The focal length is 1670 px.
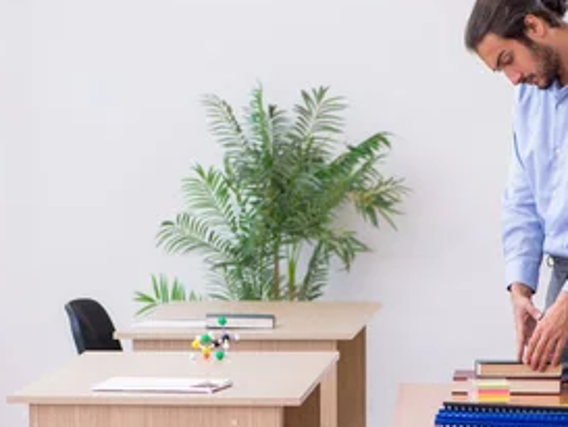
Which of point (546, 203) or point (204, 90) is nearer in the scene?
point (546, 203)

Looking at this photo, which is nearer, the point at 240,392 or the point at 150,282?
the point at 240,392

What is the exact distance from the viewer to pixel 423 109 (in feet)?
24.7

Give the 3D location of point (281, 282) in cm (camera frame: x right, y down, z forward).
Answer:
(-1, 31, 754)

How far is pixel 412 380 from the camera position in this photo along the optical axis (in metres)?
7.53

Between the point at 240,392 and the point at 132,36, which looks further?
the point at 132,36

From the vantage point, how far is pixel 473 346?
7.56 meters

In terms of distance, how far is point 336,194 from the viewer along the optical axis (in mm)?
7130

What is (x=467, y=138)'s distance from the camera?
7.52m

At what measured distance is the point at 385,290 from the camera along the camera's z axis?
7.57 metres

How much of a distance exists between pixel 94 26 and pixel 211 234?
3.67ft

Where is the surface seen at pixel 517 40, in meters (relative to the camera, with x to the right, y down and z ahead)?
(0.54, -0.40, 3.86)

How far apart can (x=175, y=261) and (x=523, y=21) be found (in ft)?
13.2

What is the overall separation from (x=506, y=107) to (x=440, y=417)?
4.36m

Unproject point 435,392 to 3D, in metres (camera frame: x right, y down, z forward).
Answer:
(0.36, 0.42, 3.92)

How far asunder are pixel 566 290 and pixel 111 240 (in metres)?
4.27

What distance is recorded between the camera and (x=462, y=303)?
755cm

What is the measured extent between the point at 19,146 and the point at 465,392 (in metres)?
4.31

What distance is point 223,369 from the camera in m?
4.56

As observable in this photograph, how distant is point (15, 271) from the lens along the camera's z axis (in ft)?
25.5

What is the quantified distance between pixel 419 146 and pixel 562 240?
3.50 m
